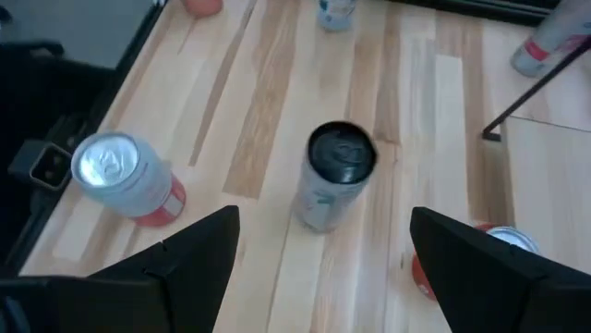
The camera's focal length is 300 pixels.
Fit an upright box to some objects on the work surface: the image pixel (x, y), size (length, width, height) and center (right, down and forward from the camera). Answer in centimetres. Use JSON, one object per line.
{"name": "silver can with black top", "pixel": [340, 159], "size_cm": [6.0, 5.2, 15.6], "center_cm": [3.0, 2.5, 29.6]}
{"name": "white and red can", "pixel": [122, 172], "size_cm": [6.3, 5.9, 12.5], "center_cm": [-15.7, 2.5, 30.5]}

